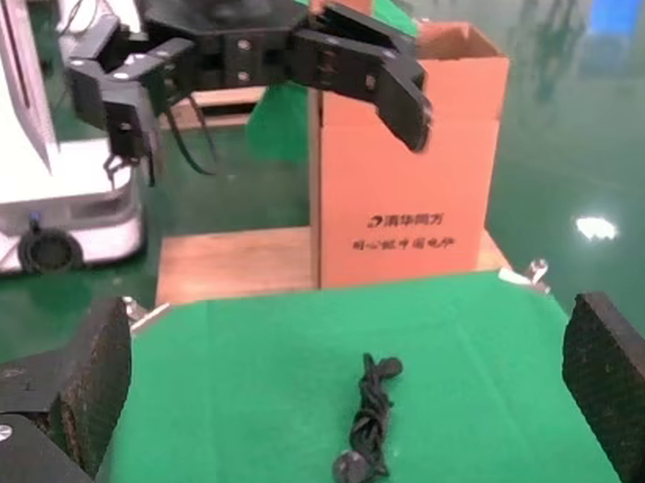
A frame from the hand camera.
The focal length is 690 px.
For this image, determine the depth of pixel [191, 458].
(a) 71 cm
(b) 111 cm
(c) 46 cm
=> (a) 71 cm
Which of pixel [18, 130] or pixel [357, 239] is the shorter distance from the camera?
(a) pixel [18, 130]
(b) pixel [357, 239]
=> (b) pixel [357, 239]
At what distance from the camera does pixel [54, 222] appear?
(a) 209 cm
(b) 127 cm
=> (a) 209 cm
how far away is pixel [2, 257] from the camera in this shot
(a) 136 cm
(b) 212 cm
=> (b) 212 cm
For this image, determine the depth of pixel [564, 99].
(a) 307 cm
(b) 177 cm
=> (a) 307 cm
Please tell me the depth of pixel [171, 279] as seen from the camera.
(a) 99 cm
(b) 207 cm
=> (b) 207 cm
